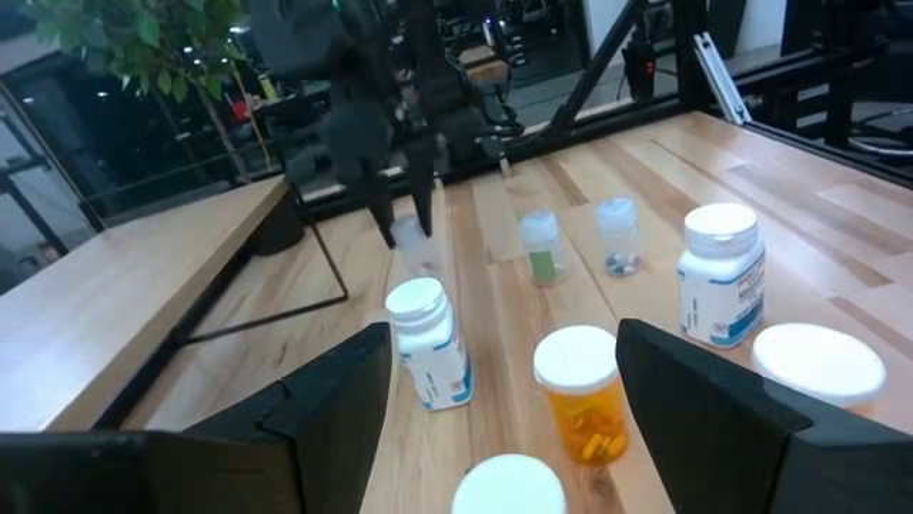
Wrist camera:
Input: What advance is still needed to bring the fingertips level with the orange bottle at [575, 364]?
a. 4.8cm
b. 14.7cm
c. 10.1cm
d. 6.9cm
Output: c
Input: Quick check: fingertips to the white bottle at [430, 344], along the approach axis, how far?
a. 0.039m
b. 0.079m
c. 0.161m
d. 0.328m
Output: c
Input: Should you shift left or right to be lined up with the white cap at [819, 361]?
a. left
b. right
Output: b
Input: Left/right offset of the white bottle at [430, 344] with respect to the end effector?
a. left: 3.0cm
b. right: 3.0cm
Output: a
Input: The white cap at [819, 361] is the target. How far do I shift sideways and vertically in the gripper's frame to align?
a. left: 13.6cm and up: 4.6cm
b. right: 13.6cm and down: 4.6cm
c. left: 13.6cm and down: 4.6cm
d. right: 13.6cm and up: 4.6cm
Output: b
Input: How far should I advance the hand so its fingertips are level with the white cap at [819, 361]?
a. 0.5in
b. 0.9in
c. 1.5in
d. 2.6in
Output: d
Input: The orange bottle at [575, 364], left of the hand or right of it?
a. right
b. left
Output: a
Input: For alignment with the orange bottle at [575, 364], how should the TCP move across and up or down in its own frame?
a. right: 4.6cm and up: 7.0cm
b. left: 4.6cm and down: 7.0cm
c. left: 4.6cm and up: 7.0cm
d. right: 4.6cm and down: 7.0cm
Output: d
